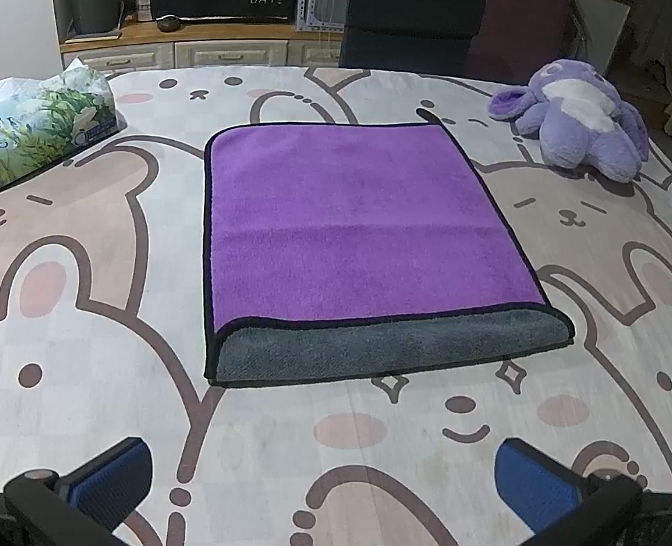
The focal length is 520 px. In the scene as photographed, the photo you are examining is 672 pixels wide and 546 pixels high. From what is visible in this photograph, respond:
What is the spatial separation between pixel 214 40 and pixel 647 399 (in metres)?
2.10

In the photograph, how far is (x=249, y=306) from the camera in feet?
1.31

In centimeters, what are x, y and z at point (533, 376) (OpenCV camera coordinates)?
(16.1, 8.1, 39.5)

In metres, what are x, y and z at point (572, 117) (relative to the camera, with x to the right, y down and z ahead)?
(0.300, -0.203, 0.594)

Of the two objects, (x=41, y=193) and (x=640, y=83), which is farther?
(x=640, y=83)

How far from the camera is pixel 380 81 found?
70.5 cm

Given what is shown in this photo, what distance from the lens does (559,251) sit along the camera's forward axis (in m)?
0.51

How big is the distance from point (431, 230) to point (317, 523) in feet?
0.95

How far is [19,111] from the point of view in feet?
1.49

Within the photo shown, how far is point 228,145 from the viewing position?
545 mm

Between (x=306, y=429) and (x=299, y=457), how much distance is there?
0.02 m

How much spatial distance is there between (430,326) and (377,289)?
0.06m

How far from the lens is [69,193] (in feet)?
1.56

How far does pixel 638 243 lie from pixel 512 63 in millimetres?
1737

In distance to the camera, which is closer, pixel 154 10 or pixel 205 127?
pixel 205 127

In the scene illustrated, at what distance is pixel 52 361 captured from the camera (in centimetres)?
34.8

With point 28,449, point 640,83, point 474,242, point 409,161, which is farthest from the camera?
point 640,83

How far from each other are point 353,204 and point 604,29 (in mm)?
2414

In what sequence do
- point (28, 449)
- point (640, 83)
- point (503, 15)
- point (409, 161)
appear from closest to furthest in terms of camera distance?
point (28, 449), point (409, 161), point (503, 15), point (640, 83)

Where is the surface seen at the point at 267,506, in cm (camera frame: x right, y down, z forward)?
(-4.3, 14.5, 30.0)

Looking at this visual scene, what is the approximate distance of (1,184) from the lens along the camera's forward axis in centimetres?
46.7

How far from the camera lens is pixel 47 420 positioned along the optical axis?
31.5 cm

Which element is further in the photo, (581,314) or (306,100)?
(306,100)
